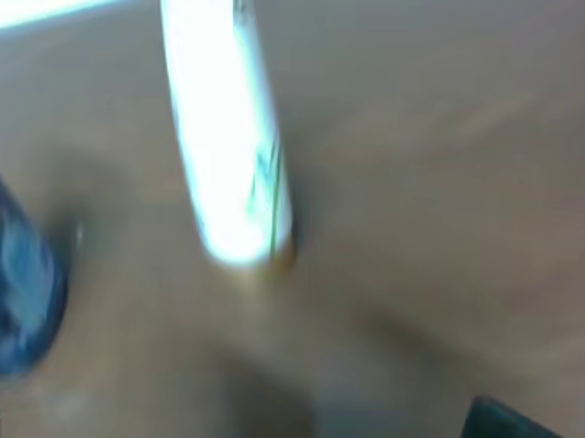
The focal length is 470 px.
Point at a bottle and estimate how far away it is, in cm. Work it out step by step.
Position in the image: (221, 99)
Edge pixels: (180, 145), (277, 124)
Apparent size = √((277 − 180)² + (145 − 124)²) = 99 px
Real size ≈ 4.0 cm
Depth = focal length × real size / apparent size = 470 × 4.0 / 99 = 19.0 cm
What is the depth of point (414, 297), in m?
0.236
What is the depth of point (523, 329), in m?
0.217
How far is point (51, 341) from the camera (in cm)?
25.5
